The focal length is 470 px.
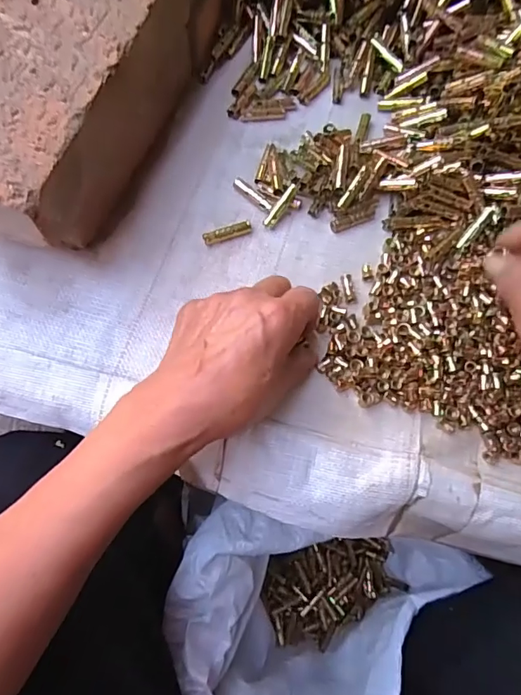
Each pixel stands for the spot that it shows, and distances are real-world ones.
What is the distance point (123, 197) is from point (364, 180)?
0.196 metres

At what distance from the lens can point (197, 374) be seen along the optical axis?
0.253 metres

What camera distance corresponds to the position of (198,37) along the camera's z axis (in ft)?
1.335

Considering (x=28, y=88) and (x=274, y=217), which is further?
(x=274, y=217)

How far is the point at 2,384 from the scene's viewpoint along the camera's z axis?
325 millimetres

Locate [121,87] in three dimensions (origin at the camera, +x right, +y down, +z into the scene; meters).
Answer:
(-0.093, -0.174, 0.311)

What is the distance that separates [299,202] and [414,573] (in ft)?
1.530

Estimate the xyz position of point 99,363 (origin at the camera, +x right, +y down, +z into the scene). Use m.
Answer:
(-0.113, 0.011, 0.328)

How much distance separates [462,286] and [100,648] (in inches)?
14.93

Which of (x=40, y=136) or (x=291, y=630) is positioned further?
(x=291, y=630)

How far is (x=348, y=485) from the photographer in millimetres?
311

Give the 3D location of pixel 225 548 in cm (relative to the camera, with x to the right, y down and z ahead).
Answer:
(-3.0, 17.5, 40.6)

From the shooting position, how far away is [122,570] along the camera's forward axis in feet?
1.173

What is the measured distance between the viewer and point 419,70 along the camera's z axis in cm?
41.6

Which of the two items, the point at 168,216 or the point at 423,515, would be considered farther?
the point at 168,216

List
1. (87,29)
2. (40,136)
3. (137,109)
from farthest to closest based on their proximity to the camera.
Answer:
(137,109) → (87,29) → (40,136)

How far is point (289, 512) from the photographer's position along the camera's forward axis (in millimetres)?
313

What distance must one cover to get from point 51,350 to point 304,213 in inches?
8.85

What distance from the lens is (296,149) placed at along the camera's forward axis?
407 mm

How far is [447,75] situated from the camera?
0.422 meters

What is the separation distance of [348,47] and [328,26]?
0.027m

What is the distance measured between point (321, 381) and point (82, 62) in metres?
0.261

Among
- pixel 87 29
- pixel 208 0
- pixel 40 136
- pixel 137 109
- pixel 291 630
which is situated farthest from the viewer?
pixel 291 630
